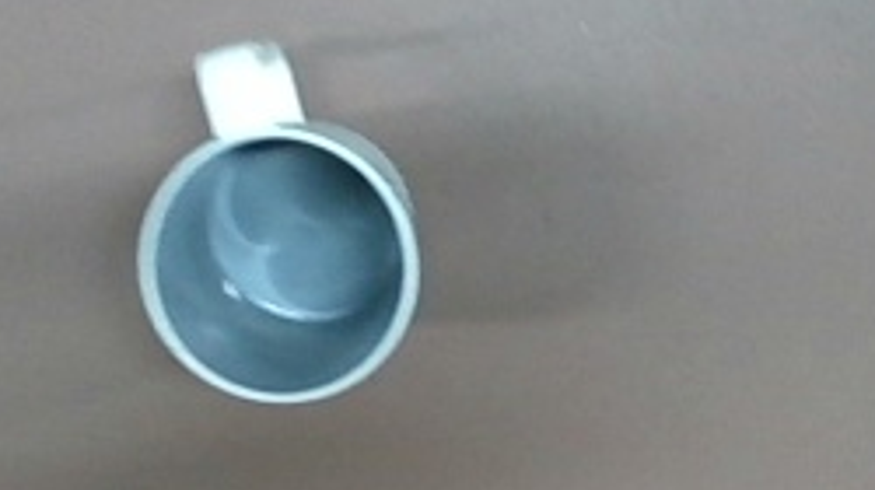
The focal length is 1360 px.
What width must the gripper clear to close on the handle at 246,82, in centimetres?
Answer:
3.0
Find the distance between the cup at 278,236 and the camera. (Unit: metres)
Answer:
0.499
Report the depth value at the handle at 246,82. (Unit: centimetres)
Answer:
44.4
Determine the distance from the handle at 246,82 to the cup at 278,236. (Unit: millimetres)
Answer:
73
